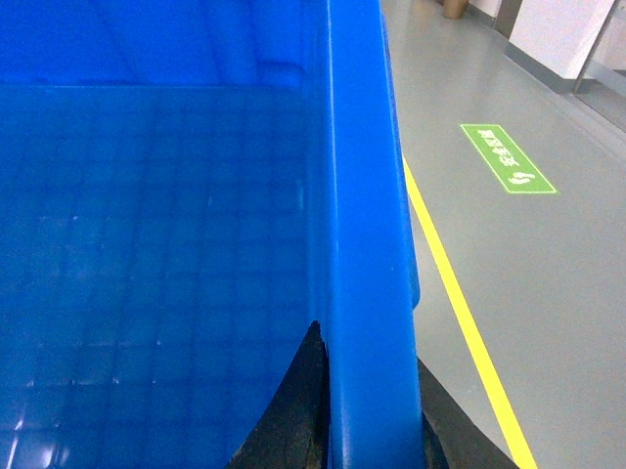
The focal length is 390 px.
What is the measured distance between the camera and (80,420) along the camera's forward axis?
0.205 m

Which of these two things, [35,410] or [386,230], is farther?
[35,410]

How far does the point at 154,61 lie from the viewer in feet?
0.862

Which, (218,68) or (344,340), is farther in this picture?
(218,68)

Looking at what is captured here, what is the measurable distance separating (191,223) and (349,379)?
0.673 ft

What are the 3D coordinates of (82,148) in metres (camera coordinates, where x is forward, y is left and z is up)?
(0.267, 0.163, 0.065)

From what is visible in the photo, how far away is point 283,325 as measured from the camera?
225 millimetres

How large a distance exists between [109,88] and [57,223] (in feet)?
0.348

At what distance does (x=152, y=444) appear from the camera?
0.200 meters

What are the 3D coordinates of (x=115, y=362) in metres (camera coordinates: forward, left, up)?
(0.217, 0.114, -0.067)

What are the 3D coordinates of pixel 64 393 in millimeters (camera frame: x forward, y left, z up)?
(210, 138, -82)

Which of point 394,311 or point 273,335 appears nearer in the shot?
point 394,311

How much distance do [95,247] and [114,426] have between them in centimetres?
10.5

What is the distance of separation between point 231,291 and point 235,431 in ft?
0.248

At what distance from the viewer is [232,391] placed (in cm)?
21.1

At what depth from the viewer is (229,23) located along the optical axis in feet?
0.790

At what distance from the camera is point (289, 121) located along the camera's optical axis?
280 millimetres

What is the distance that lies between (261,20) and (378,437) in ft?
0.820

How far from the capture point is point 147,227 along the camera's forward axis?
248 mm

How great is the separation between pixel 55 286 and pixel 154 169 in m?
0.094

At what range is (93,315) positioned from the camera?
8.89 inches
